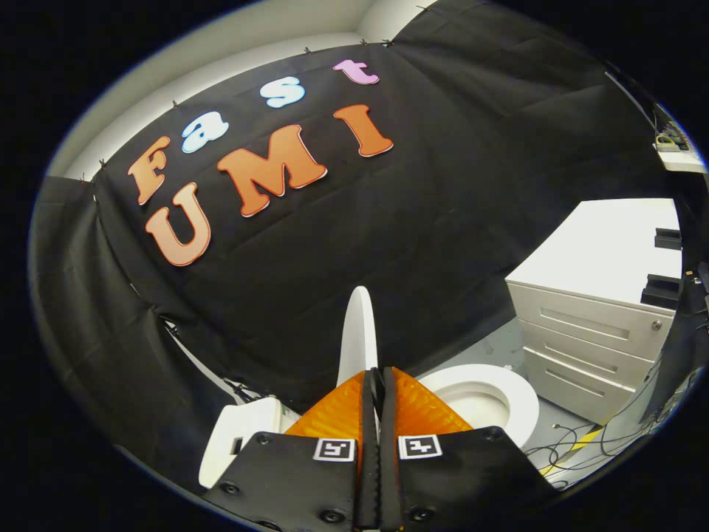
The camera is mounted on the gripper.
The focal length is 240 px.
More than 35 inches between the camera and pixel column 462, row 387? no
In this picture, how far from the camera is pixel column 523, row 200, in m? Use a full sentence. The camera is separated from pixel column 523, row 200 by 1.043 metres.
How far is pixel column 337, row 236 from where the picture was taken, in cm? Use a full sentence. The camera sees pixel column 337, row 236 at a depth of 102.6 centimetres.
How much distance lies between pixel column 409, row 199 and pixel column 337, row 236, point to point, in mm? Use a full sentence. A straight line from pixel column 409, row 199 to pixel column 337, row 236 would be 383 millimetres long.
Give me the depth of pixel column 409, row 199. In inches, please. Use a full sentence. In this image, the depth of pixel column 409, row 199 is roughly 41.4 inches.
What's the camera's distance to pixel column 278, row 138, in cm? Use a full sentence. Measured from the camera, pixel column 278, row 138 is 91.0 centimetres away.
